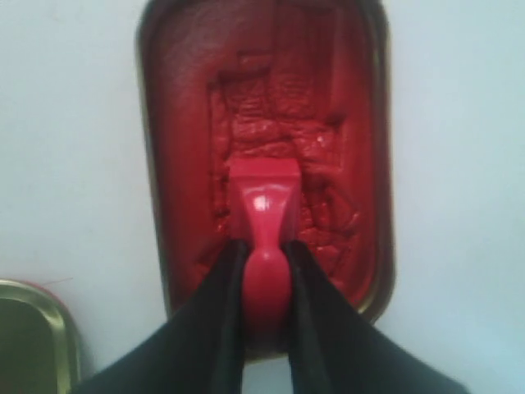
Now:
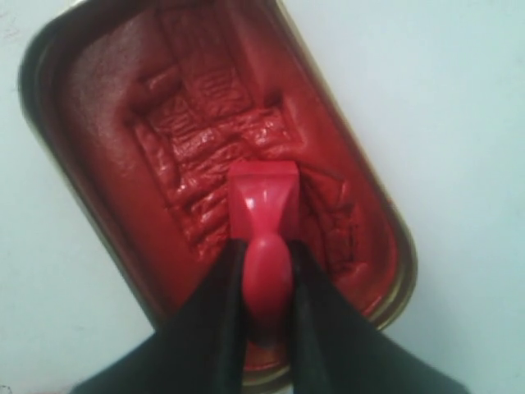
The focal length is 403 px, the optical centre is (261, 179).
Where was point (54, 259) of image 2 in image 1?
[101, 166]
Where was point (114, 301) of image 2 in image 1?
[139, 218]
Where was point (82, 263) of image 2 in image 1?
[124, 177]
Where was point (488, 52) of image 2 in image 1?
[481, 133]
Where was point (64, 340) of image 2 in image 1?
[82, 236]
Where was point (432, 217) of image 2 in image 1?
[401, 237]
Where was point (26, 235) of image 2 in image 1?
[84, 137]
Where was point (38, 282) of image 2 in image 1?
[79, 180]
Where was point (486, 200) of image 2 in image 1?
[440, 238]
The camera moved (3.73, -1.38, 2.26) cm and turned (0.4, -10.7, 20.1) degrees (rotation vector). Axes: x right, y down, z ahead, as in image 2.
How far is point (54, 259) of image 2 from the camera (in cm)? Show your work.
In image 1: (101, 166)
Lens distortion: small
Without the rotation = (101, 166) rotated by (-0.4, 10.7, -20.1) degrees = (187, 210)
Parallax in x = 187 − 54 = 133 px
Pixels from centre = 187 − 261 = -74 px
Depth = (focal length × move right − pixels from centre × move ahead) / parallax = (403 × 3.73 − (-74) × 2.26) / 133 = (1503.19 − (-167.24)) / 133 = 1670.43 / 133 = 12.6 cm
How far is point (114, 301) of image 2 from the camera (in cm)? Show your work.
In image 1: (139, 218)
Lens distortion: small
Without the rotation = (139, 218) rotated by (-0.4, 10.7, -20.1) degrees = (236, 245)
Parallax in x = 236 − 114 = 122 px
Pixels from centre = 236 − 261 = -25 px
Depth = (focal length × move right − pixels from centre × move ahead) / parallax = (403 × 3.73 − (-25) × 2.26) / 122 = (1503.19 − (-56.5)) / 122 = 1559.69 / 122 = 12.8 cm
